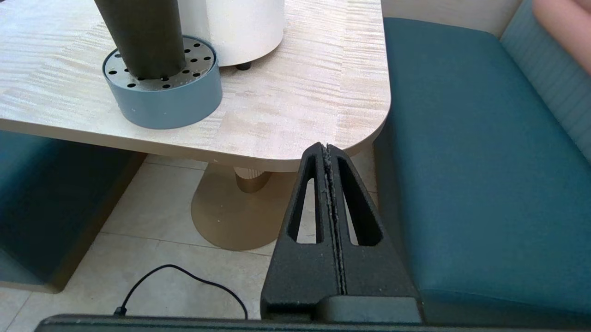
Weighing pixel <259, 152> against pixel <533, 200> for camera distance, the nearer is pixel <259, 152>.
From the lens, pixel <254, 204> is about 110.7 cm away.
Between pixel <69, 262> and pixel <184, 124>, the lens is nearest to pixel <184, 124>.
